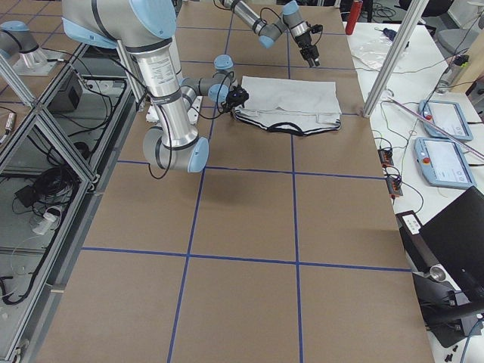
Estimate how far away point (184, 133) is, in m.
0.838
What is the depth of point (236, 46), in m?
1.828
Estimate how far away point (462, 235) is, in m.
0.843
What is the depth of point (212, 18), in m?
2.040
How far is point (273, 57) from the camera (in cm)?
175.6
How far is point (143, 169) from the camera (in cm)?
124.3
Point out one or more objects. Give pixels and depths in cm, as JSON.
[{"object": "steel cup", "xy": [438, 272], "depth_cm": 105.9}, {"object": "clear plastic sheet", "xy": [373, 51], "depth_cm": 197.1}, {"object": "red cylinder bottle", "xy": [355, 13], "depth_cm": 198.2}, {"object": "black laptop", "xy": [455, 236], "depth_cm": 87.1}, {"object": "aluminium frame post", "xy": [415, 12], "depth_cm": 101.5}]
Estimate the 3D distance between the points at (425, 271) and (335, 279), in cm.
38.9
